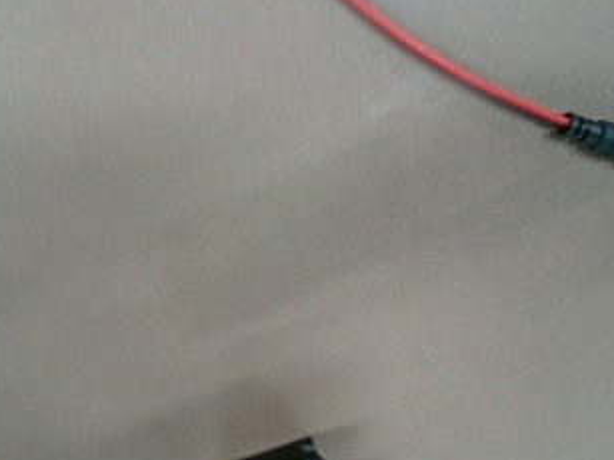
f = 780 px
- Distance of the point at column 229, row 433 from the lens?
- About 24.9cm
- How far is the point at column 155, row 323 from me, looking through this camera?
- About 23.4cm
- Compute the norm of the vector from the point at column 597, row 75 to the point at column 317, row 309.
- About 10.8cm
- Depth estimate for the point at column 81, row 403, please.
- About 23.7cm
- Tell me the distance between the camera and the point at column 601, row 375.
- About 26.5cm
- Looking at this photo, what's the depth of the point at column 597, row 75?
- About 23.3cm
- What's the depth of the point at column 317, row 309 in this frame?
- About 24.1cm
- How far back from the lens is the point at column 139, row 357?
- About 23.6cm
